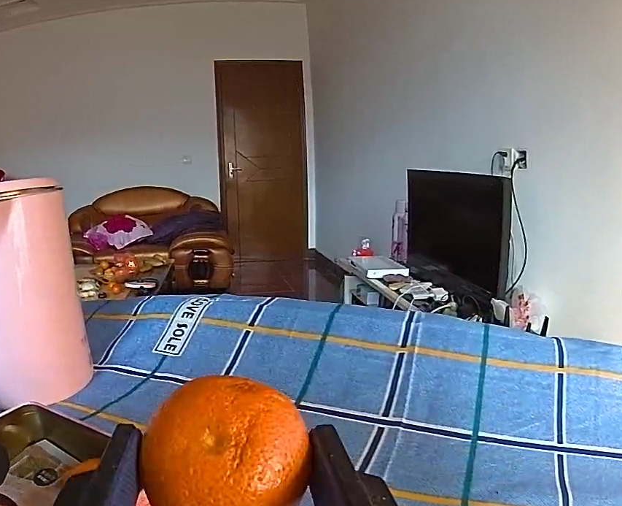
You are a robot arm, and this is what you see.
nearer the camera, the spot at pixel x=370, y=191 or the spot at pixel x=296, y=249: the spot at pixel x=370, y=191
3D distance between the spot at pixel x=515, y=277 and the spot at pixel x=296, y=249: 3.18 m
the spot at pixel x=534, y=86–the spot at pixel x=370, y=191 distance: 1.81 m
lens-to-spot at pixel x=531, y=182 distance: 1.56 m
the spot at pixel x=515, y=277 camera range: 1.66 m
